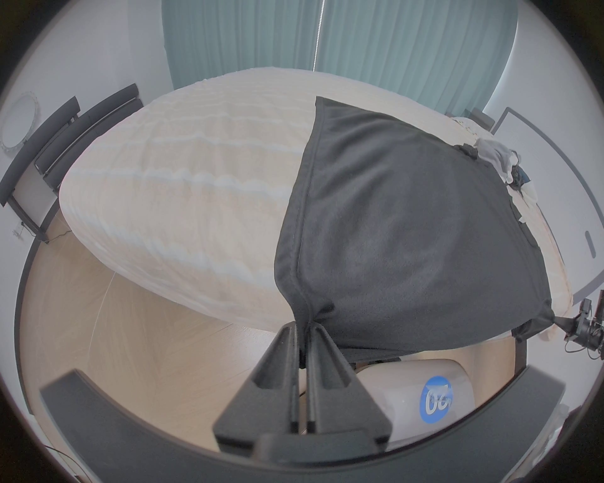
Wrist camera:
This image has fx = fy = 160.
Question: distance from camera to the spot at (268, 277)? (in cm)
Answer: 12

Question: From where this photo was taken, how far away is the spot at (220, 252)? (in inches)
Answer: 5

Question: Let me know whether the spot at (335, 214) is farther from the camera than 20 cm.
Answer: no

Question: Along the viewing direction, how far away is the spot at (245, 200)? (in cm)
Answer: 13

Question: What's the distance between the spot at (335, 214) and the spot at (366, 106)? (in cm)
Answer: 43

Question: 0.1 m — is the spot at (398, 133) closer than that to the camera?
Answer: no

